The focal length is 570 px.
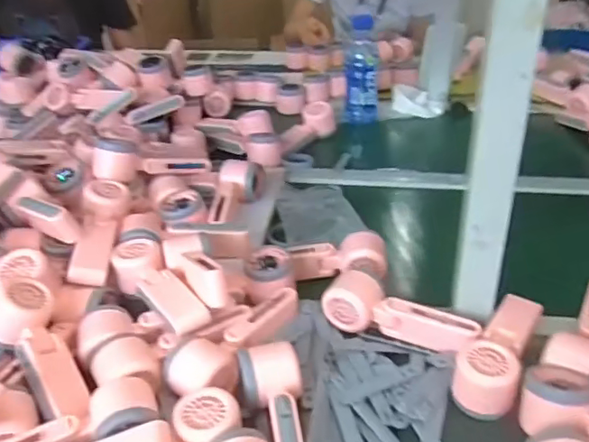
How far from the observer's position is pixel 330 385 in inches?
21.91

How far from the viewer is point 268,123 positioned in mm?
1057

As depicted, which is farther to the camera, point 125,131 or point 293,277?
point 125,131

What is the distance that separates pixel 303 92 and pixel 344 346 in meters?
0.70

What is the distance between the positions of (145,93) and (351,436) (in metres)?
0.81

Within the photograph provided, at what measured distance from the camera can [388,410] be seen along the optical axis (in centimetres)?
53.8

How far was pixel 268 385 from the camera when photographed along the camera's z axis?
0.53 m

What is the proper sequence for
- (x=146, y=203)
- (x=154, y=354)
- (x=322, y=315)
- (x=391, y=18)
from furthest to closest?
(x=391, y=18) → (x=146, y=203) → (x=322, y=315) → (x=154, y=354)

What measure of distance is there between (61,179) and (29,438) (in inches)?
14.52

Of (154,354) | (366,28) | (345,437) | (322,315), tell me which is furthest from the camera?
(366,28)

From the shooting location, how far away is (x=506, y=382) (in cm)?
51.5

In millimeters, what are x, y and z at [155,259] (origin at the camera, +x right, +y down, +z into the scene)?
(-159, 44, 652)

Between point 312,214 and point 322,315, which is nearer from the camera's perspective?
point 322,315

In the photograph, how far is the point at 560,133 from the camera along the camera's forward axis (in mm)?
1109

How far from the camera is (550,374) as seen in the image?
0.51 meters

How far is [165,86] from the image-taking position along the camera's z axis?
1088 millimetres

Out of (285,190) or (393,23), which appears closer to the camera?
(285,190)

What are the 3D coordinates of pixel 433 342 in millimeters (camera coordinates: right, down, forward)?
(147, 128, 595)

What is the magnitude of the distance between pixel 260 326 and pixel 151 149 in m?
0.44

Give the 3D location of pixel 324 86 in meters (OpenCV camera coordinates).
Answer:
(0.064, -0.291, 1.219)

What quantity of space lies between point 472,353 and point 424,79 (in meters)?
0.79

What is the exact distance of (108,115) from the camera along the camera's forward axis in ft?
3.29

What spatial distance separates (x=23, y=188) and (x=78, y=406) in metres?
0.31
